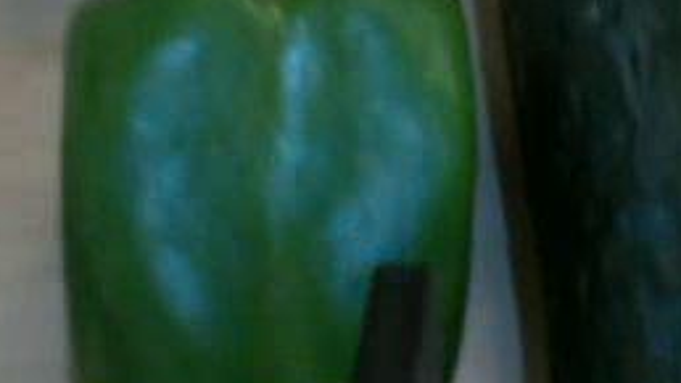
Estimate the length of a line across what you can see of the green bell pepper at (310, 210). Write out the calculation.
Actual size: about 5.9 cm
Opposite edges: (65, 220), (472, 204)
Size in pixels = sqrt((472 - 65)^2 + (220 - 204)^2) = 407 px
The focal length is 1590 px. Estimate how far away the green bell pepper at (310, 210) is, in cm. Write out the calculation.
Depth = focal length * actual size / size in pixels = 1590 * 5.9 / 407 = 23.0 cm
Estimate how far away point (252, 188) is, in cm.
22.5
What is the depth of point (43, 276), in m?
0.29
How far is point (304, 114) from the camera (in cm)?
23.0
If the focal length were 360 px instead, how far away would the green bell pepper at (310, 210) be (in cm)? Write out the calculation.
Depth = focal length * actual size / size in pixels = 360 * 5.9 / 407 = 5.2 cm
